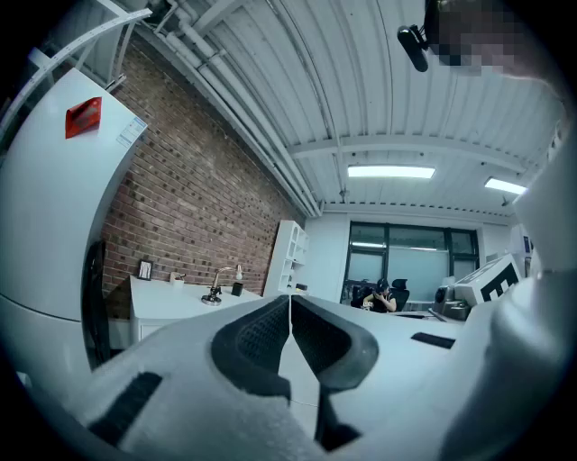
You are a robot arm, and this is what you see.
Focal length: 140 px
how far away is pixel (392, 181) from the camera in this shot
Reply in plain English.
I'd say 2.12 m.
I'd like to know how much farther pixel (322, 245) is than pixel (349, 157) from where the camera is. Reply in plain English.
Something like 1.25 m.
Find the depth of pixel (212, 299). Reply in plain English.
That's 0.86 m.
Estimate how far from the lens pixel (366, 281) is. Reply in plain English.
I'd say 2.82 m.
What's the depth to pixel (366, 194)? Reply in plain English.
It's 2.68 m away.
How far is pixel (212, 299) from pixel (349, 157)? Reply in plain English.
Looks like 2.45 m.
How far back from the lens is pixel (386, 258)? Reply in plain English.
2.76 m from the camera.
